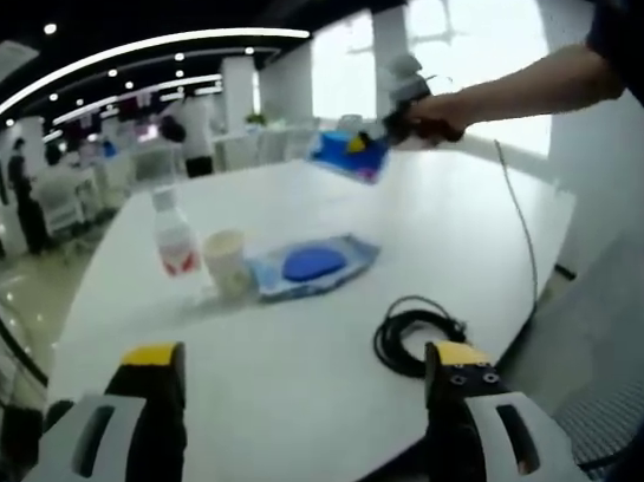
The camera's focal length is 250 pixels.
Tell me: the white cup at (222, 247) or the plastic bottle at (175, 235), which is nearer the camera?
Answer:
plastic bottle
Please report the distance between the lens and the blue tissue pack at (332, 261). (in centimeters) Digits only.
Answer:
41.9
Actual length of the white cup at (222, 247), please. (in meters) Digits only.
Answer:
0.101
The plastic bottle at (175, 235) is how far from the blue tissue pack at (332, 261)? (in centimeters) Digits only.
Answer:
25.2
